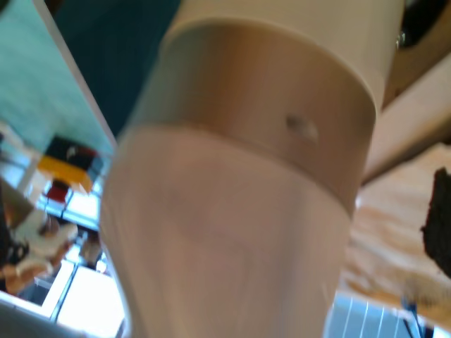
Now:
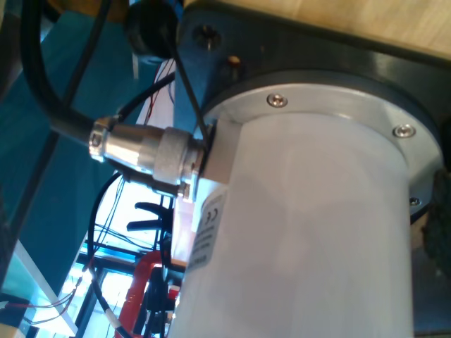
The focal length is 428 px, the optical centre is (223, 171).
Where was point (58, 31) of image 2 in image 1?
out of view
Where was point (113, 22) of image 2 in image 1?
out of view
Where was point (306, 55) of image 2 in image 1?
out of view
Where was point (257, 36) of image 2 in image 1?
out of view
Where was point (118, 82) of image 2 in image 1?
out of view
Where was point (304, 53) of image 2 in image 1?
out of view
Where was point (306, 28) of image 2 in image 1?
out of view
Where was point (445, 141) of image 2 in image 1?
moved
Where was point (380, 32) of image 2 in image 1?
out of view
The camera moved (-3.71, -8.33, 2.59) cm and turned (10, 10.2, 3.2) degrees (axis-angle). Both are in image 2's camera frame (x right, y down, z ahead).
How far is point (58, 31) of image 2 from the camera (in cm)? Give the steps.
Same point in image 1: out of view, so can't triangulate
Depth by eye ≈ 129.7 cm
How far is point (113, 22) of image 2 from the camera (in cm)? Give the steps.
Same point in image 1: out of view, so can't triangulate
Depth by eye ≈ 126.9 cm
